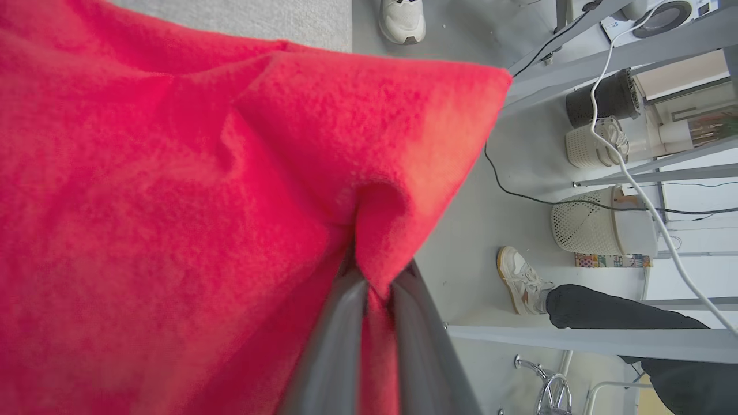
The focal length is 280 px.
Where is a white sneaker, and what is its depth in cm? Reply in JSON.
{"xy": [400, 21], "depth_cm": 62.3}
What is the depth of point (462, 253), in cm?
92.1
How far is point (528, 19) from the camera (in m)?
1.271
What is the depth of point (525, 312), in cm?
103.9
